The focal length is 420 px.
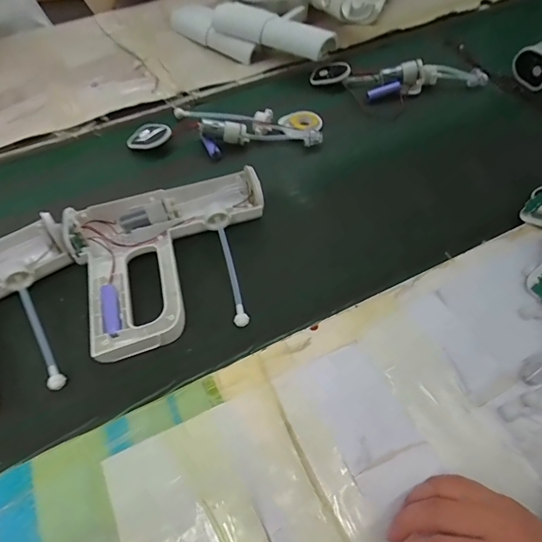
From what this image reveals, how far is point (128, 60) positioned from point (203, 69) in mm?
133

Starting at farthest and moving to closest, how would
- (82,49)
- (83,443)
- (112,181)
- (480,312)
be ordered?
(82,49), (112,181), (480,312), (83,443)

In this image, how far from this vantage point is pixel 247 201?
0.490 metres

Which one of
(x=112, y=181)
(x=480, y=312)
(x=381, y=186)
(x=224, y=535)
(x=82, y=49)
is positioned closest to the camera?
(x=224, y=535)

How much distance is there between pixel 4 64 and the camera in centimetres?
68.4

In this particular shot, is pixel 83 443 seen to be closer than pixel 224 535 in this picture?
No

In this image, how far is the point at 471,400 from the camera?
0.354m

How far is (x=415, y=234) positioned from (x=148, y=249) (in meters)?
0.375

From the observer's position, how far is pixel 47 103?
63.2 centimetres

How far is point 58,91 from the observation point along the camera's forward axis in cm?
64.7

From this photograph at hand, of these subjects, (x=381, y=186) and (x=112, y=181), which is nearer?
(x=112, y=181)

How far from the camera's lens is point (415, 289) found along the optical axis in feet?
1.373

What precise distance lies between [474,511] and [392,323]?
6.62 inches

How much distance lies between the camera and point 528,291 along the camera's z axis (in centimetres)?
41.4

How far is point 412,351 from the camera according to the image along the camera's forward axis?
371 millimetres

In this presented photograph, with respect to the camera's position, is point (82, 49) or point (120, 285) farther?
point (82, 49)

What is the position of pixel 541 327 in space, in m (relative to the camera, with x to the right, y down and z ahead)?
(0.251, 0.052, 0.391)

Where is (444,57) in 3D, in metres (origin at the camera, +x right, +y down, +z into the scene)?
(0.289, -0.356, 0.702)

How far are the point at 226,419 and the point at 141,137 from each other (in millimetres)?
398

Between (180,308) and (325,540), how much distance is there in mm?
229

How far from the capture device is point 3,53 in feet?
2.321

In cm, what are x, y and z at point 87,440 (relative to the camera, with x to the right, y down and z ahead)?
(-15.2, 14.1, 34.9)

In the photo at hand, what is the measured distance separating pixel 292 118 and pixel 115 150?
0.248 m
